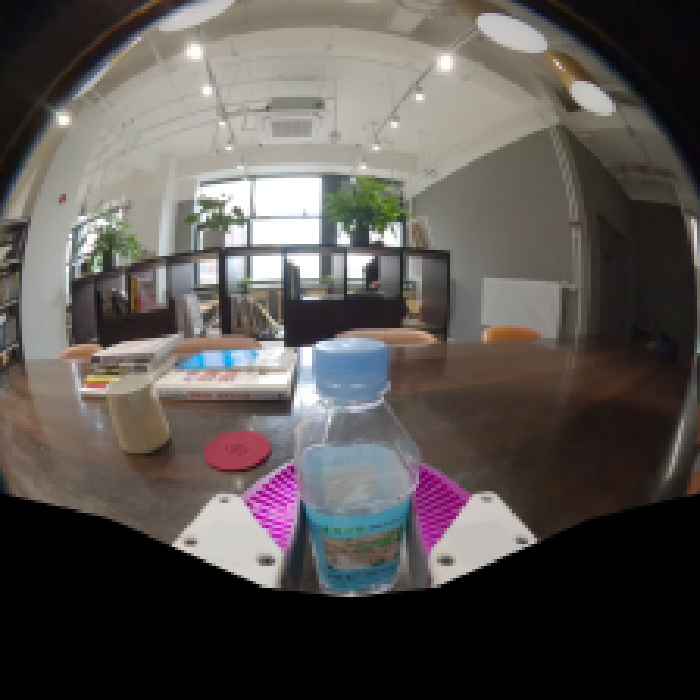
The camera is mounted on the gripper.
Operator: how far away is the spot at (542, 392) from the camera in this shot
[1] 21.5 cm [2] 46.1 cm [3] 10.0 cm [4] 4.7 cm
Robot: 2
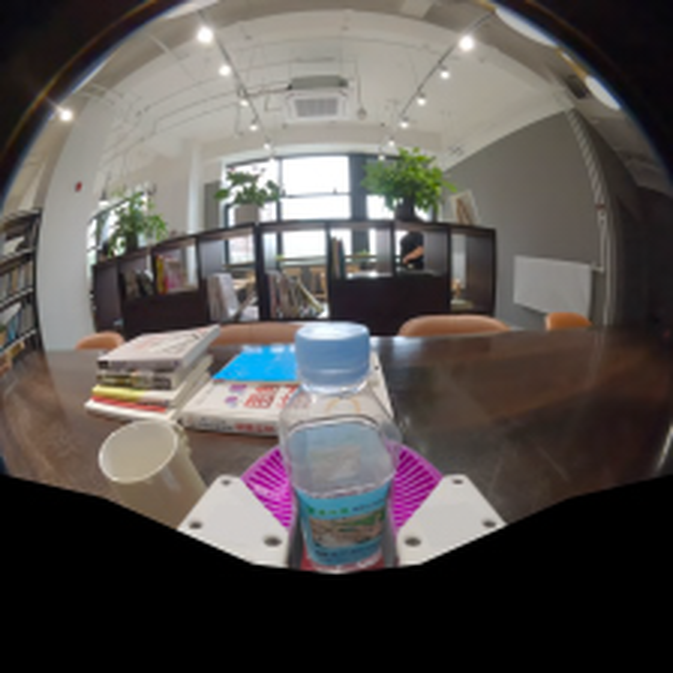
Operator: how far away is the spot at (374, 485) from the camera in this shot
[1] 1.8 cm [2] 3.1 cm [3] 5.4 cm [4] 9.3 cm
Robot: 4
